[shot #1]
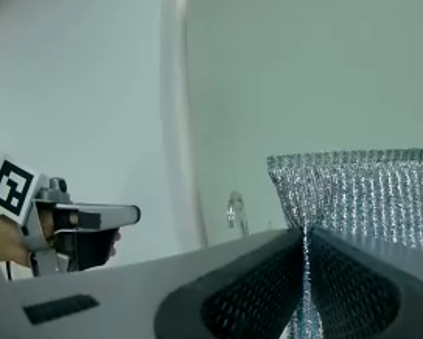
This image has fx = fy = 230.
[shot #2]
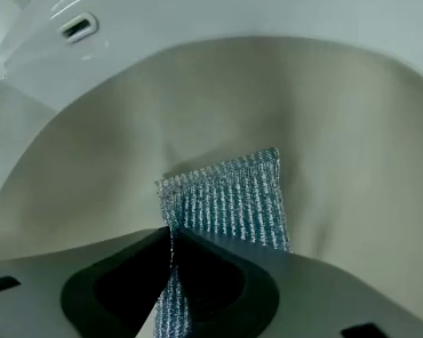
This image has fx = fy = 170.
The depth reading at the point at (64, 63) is 4.7 inches.
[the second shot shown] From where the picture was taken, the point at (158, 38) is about 3.7 inches away.
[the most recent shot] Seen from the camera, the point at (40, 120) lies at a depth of 7.8 inches.
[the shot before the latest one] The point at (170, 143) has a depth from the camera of 34.5 inches.
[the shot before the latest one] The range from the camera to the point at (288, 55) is 30.1 inches.
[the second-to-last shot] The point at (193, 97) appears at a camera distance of 36.3 inches.
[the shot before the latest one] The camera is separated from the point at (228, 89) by 34.0 inches.
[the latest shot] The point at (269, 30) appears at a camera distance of 3.0 inches.
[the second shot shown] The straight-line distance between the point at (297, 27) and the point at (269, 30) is 0.6 inches.
